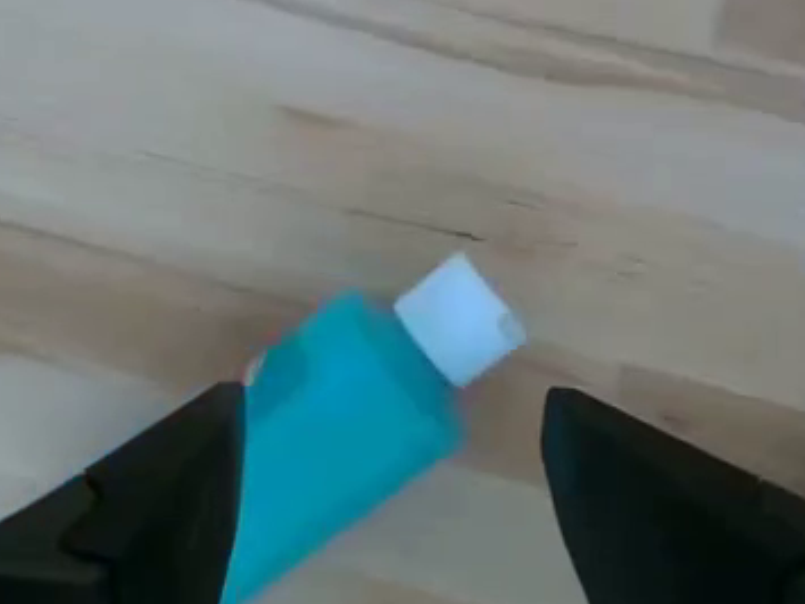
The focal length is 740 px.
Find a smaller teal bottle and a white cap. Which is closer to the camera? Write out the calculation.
Smaller teal bottle: at (354, 423), depth ≈ 18.5 cm
White cap: at (459, 321), depth ≈ 20.9 cm
Comparison: 18.5 < 20.9
Closer to the camera: smaller teal bottle
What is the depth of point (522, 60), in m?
0.199
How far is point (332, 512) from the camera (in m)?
0.192
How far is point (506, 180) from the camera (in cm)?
20.5
